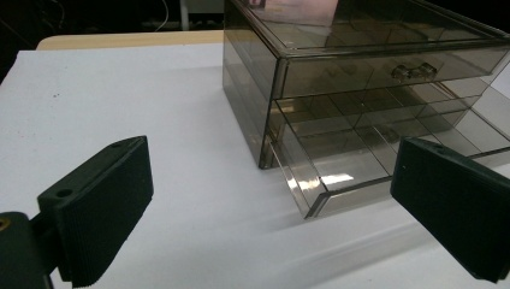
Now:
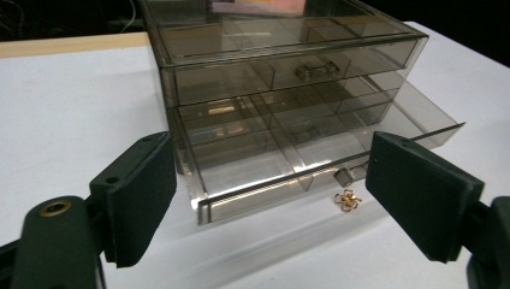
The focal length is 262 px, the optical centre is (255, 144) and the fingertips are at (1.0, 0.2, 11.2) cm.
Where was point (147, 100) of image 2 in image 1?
[216, 95]
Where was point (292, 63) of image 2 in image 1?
[391, 62]
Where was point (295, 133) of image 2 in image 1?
[373, 134]
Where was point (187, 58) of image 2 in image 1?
[300, 50]
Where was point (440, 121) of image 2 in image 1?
out of view
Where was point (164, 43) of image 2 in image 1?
[275, 36]
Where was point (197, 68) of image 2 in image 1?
[311, 60]
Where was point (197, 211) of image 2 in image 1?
[314, 203]
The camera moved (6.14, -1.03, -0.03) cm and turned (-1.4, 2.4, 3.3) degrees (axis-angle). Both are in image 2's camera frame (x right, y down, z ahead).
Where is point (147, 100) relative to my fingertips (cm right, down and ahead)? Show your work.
Match in image 1: (216, 95)
Lens distortion: small
Without the rotation = (216, 95) rotated by (1.4, -2.4, -3.3) degrees = (202, 91)
Disparity in x = 202 - 147 = 55 px
Pixels from centre = 202 - 255 = -53 px
Depth = (focal length × move right - pixels from centre × move ahead) / disparity = (262 × 6.14 - (-53) × (-0.03)) / 55 = (1608.68 - 1.59) / 55 = 1607.09 / 55 = 29.2 cm
Right of the camera = (x - centre x) × depth / focal length = (147 - 255) × 29.2 / 262 = -12.0 cm
Down from the camera = (y - centre y) × depth / focal length = (100 - 144) × 29.2 / 262 = -4.9 cm
Offset = (right, down, depth) - fingertips = (-12.0, -4.9, 29.2) - (1.0, 0.2, 11.2) = (-13.0, -5.1, 18.0) cm
Would closing now pinch that exact spot? no
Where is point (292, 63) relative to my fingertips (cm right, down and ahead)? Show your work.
Match in image 1: (391, 62)
Lens distortion: small
Without the rotation = (391, 62) rotated by (1.4, -2.4, -3.3) degrees = (373, 49)
Disparity in x = 373 - 292 = 81 px
Pixels from centre = 373 - 255 = 118 px
Depth = (focal length × move right - pixels from centre × move ahead) / disparity = (262 × 6.14 - 118 × (-0.03)) / 81 = (1608.68 - (-3.54)) / 81 = 1612.22 / 81 = 19.9 cm
Right of the camera = (x - centre x) × depth / focal length = (292 - 255) × 19.9 / 262 = 2.8 cm
Down from the camera = (y - centre y) × depth / focal length = (63 - 144) × 19.9 / 262 = -6.2 cm
Offset = (right, down, depth) - fingertips = (2.8, -6.2, 19.9) - (1.0, 0.2, 11.2) = (1.8, -6.4, 8.7) cm
Would closing now pinch that exact spot? no
